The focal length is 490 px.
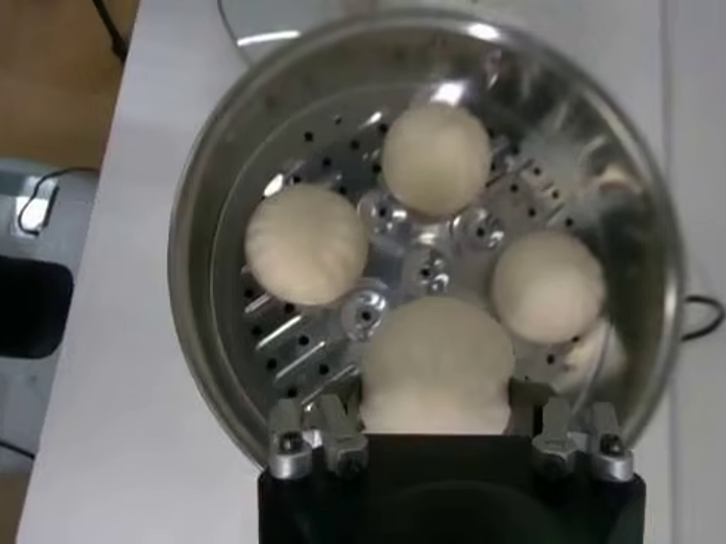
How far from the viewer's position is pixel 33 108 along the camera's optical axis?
1.27m

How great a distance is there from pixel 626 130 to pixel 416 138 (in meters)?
0.13

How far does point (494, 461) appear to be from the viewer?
15.1 centimetres

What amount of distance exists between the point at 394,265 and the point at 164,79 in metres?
0.34

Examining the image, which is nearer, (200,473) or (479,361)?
(479,361)

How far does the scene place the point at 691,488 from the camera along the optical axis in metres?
0.46

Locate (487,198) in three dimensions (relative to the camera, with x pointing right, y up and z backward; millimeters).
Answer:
(90, 53, -341)

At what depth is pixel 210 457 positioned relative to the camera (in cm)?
43.6

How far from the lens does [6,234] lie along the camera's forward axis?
958 mm

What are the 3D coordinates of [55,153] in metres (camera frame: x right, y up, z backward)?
(-0.740, 0.288, -1.247)

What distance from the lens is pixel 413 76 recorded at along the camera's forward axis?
0.34 metres

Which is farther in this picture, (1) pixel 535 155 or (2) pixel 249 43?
(2) pixel 249 43

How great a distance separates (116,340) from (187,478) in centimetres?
13.6

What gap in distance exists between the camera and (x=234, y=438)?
0.24 metres

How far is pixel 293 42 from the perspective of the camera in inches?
10.96

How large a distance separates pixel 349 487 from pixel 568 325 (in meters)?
0.21

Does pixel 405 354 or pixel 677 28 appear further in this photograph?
pixel 677 28

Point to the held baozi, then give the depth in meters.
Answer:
(436, 367), 0.226 meters
